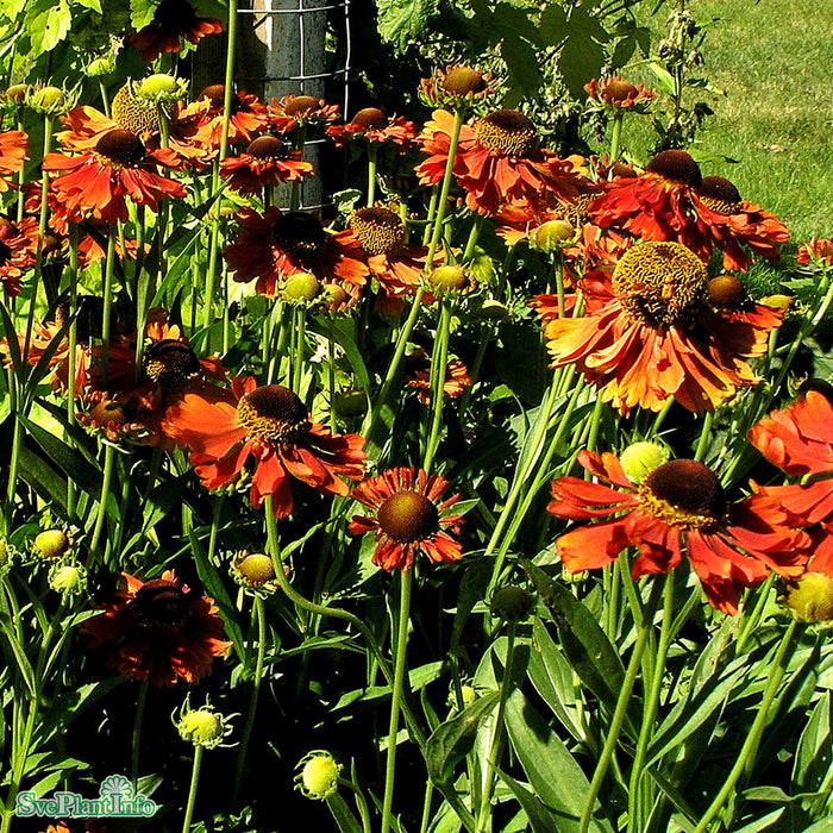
Looking at this photo, is the green stem at [255, 694] or the orange daisy-like flower at [676, 527] farther from where the picture was taken? -> I think the green stem.
How far is the brown domed flower disc at [659, 282] from me, looking through this camera? Roughly is fine. -> 41 centimeters.
Which is the closer of the two, the surface at [482, 180] or the surface at [700, 537]? -> The surface at [700, 537].
In this picture, how far from the camera is the tall flower stem at [621, 702]? Roughly is fine. -> I'd say 37 centimeters.
distance camera the green leaf at [582, 640]
Roughly is fine. -> About 40 centimeters from the camera.
